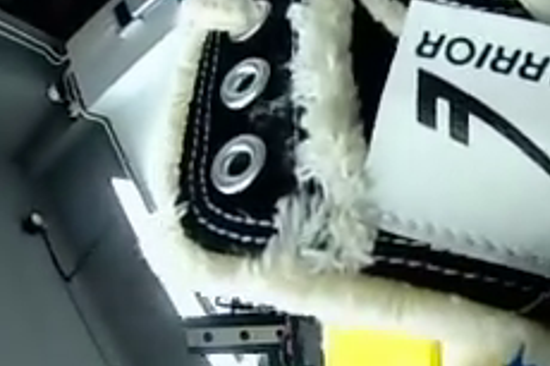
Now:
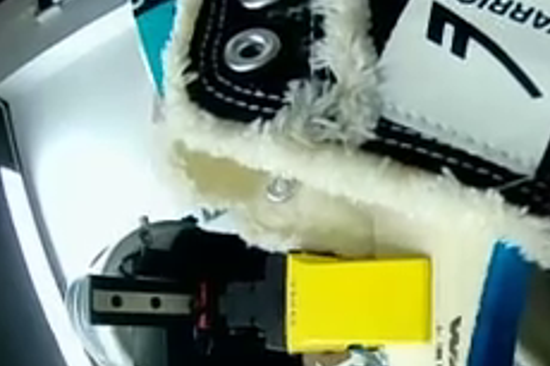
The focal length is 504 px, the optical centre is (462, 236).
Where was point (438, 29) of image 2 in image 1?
[430, 108]
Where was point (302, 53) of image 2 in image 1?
[288, 161]
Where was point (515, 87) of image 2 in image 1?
[536, 173]
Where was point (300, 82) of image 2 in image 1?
[288, 201]
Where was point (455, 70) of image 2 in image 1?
[458, 159]
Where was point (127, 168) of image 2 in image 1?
hidden
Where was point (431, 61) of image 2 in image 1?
[427, 151]
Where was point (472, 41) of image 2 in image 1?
[473, 119]
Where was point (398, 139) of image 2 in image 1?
[403, 257]
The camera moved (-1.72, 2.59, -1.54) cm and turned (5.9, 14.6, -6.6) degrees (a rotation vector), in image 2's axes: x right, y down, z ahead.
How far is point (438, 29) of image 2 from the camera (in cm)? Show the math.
Match in image 1: (430, 108)
Lens distortion: too large to triangulate
Depth by eye: about 8.9 cm
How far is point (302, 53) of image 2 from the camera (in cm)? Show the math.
Match in image 1: (288, 161)
Lens distortion: too large to triangulate
Depth by eye: about 8.9 cm
